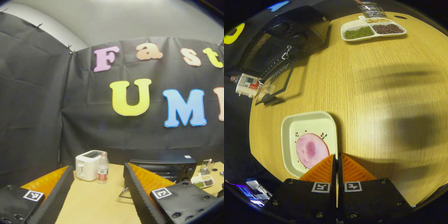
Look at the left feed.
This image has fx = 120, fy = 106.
Along the viewing direction, how far away is the spot at column 111, row 144? I need it in cm. A rough figure will do. Write numbers in words. eighty-nine centimetres
What depth does the camera see the white toaster located at column 87, row 165 at? I need it in cm. A rough figure will do. Write numbers in words. fifty-five centimetres
is the plastic bottle located at column 102, row 167 closer than 71 centimetres to the camera
(yes/no) yes
Of the spot at column 120, row 191 and the spot at column 157, row 54, which has the smaller depth? the spot at column 120, row 191
How far back from the lens is the spot at column 76, row 150? I need it in cm. A rough figure will do. Write numbers in words. ninety-seven centimetres
The spot at column 28, row 164 is how far from the camera? I need it in cm. A rough figure will do. Write numbers in words. sixty centimetres
From this vantage point, how far off is the spot at column 52, row 166? I need it in cm. A rough figure will do. Write numbers in words. eighty-one centimetres
